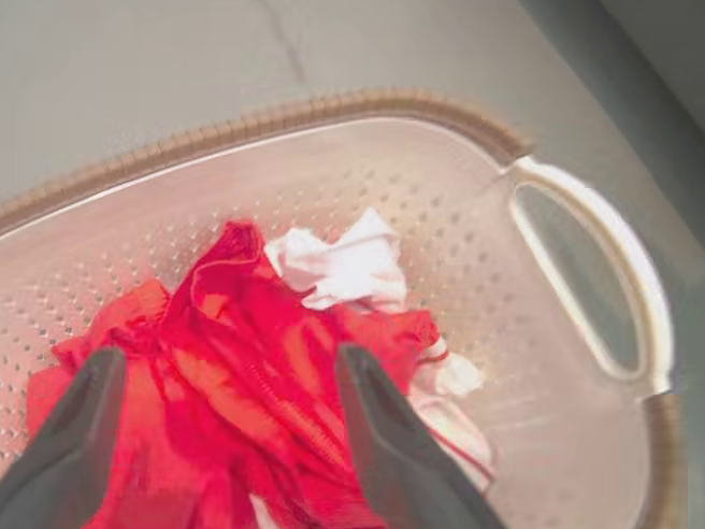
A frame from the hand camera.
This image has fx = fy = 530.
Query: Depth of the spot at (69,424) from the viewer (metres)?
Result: About 0.074 m.
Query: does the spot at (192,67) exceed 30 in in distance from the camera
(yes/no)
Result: No.
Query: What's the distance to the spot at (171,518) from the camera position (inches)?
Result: About 8.2 in.
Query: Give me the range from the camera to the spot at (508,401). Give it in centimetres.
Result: About 27.6 cm.
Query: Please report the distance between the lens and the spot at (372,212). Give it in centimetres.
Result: About 26.8 cm.
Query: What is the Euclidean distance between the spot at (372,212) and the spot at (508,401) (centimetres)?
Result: About 11.5 cm.
